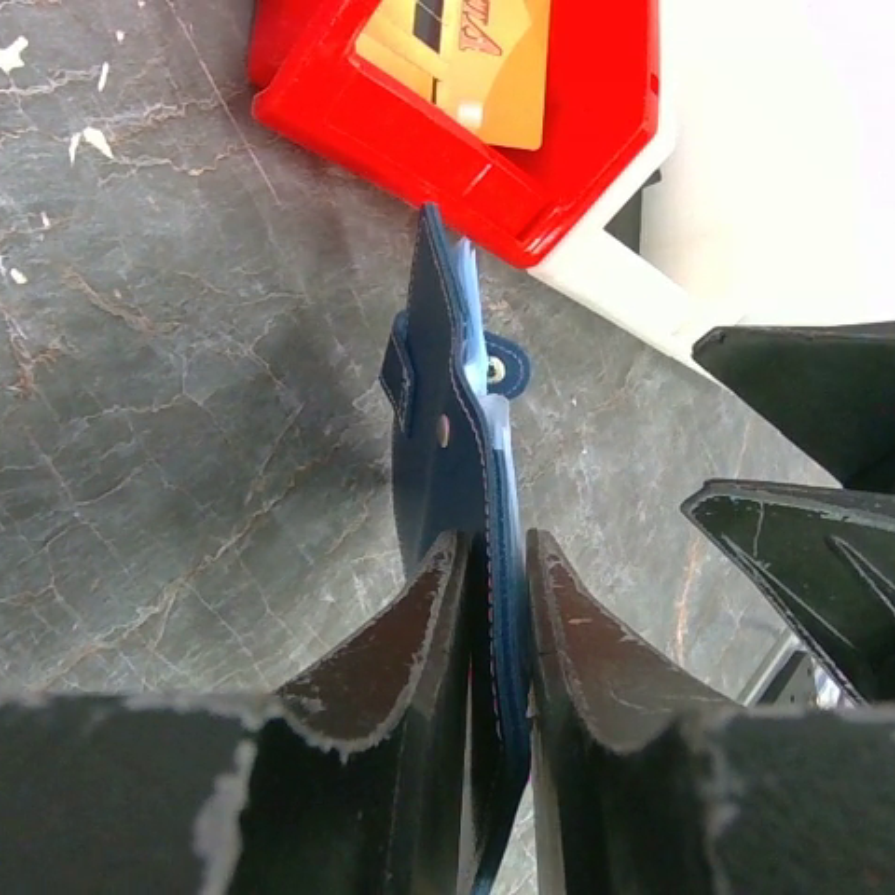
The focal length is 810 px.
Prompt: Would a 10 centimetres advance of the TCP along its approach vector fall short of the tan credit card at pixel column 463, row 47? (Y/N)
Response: Y

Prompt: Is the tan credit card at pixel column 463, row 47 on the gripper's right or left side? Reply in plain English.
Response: From the hand's current position, the tan credit card at pixel column 463, row 47 is to the left.

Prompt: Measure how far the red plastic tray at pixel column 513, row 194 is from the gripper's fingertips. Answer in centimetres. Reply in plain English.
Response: From the end effector fingertips to the red plastic tray at pixel column 513, row 194 it is 16.0 centimetres.

